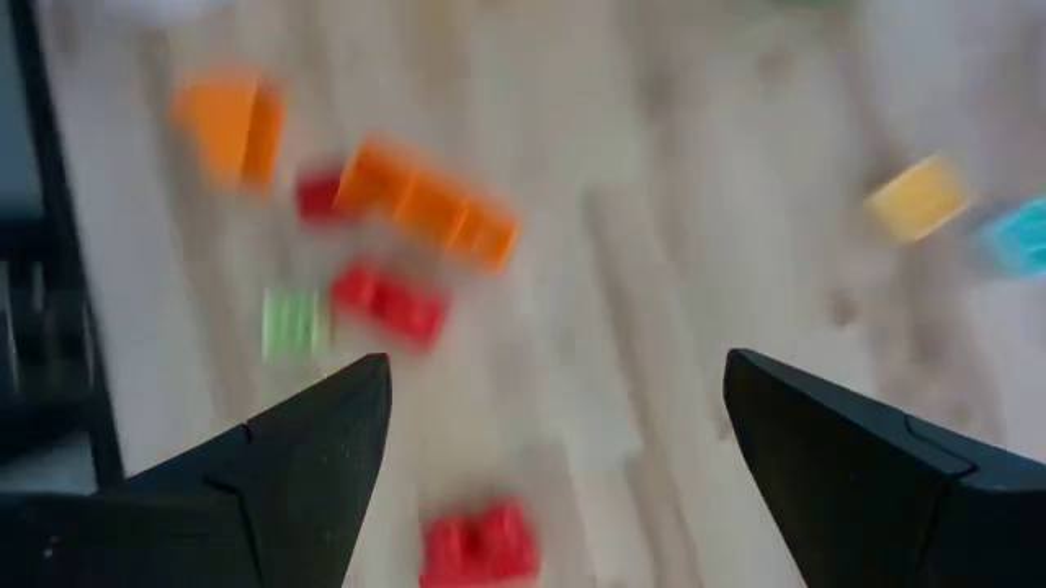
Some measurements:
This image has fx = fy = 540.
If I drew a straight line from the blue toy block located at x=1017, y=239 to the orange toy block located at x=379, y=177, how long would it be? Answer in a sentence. The segment joining the blue toy block located at x=1017, y=239 and the orange toy block located at x=379, y=177 has a length of 32.4 cm.
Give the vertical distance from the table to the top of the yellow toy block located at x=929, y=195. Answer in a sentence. Measured up from the table, the highest point of the yellow toy block located at x=929, y=195 is at 2.4 cm.
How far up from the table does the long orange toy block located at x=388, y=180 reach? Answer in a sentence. As it sits, the long orange toy block located at x=388, y=180 is 5.5 cm tall.
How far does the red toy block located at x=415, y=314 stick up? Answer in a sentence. As it sits, the red toy block located at x=415, y=314 is 3.5 cm tall.
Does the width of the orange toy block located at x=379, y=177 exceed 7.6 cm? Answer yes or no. no
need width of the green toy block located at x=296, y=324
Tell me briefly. The green toy block located at x=296, y=324 measures 3.6 cm across.
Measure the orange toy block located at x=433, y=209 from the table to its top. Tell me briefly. The orange toy block located at x=433, y=209 stands 4.4 cm high.
